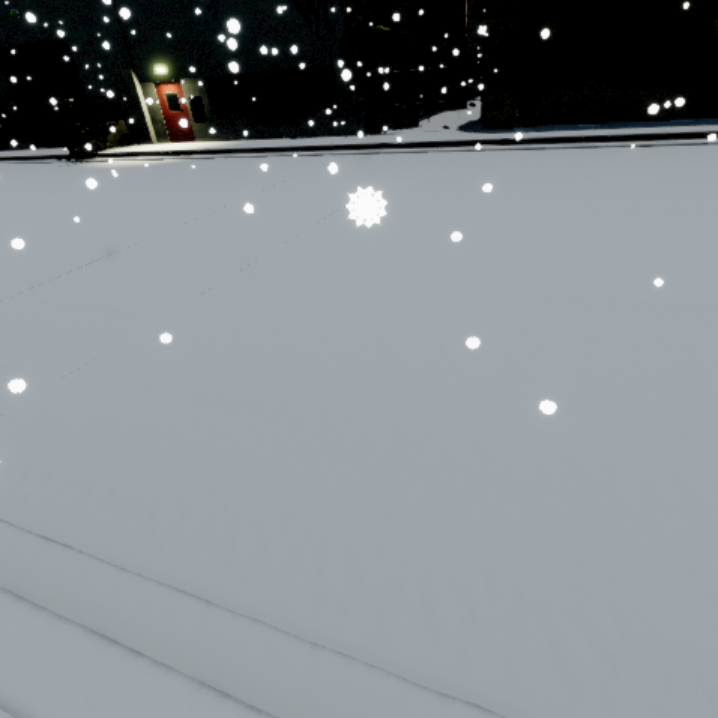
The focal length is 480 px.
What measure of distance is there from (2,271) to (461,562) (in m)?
9.24

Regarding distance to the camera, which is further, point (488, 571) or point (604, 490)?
point (604, 490)

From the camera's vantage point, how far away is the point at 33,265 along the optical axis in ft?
28.3

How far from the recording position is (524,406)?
3801 millimetres

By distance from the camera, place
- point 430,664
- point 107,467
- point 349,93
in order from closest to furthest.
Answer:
point 430,664 → point 107,467 → point 349,93

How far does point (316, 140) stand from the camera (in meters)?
18.1

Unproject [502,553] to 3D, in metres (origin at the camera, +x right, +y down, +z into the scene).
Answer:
(0.82, 1.11, 2.71)

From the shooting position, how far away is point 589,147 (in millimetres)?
13047

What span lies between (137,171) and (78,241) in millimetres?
8821

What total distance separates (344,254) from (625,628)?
6.11 meters

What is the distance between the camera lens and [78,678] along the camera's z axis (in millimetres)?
2132

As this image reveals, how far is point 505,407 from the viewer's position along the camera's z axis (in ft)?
12.6

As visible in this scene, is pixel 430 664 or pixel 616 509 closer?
pixel 430 664

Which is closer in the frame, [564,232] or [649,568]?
[649,568]

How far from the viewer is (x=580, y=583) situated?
8.27 feet

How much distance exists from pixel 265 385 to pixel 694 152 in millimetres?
12507

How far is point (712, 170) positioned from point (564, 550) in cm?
1059

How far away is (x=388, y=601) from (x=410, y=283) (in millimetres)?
4304

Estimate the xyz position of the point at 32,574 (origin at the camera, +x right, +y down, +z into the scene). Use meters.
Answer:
(-1.89, 1.25, 2.90)

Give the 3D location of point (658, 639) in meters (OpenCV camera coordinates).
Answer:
(1.43, 1.33, 2.24)

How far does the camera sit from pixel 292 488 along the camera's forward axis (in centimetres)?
335

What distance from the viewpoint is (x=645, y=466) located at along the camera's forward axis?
3.14m

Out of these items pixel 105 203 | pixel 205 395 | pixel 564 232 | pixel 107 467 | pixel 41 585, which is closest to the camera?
pixel 41 585
